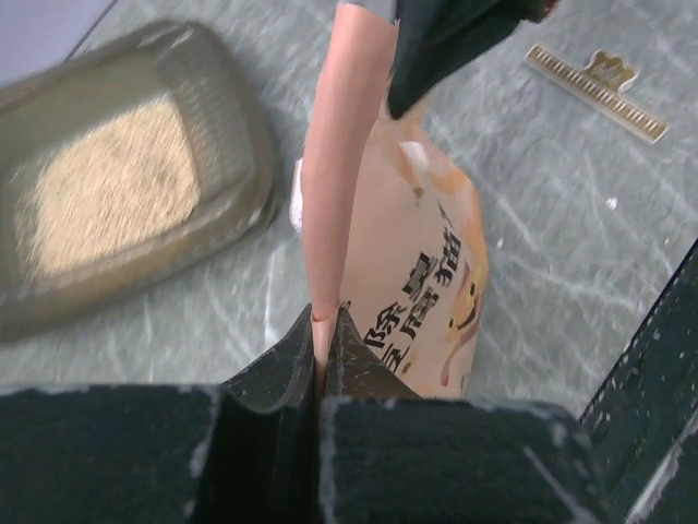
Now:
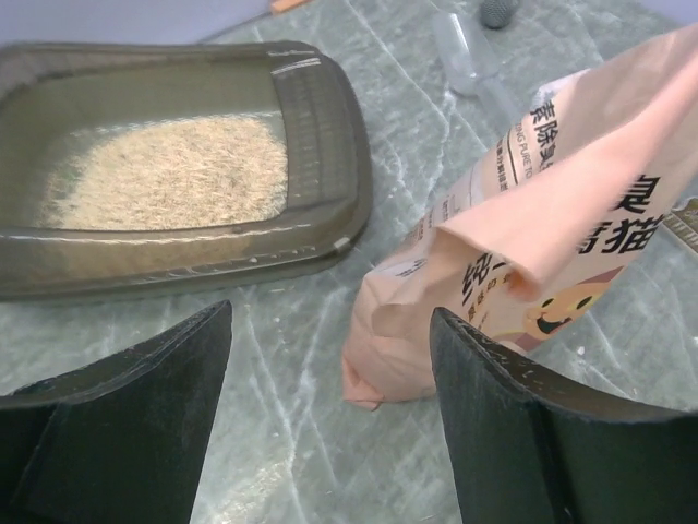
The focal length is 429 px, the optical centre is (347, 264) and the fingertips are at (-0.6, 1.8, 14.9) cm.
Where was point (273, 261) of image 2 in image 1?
[212, 249]
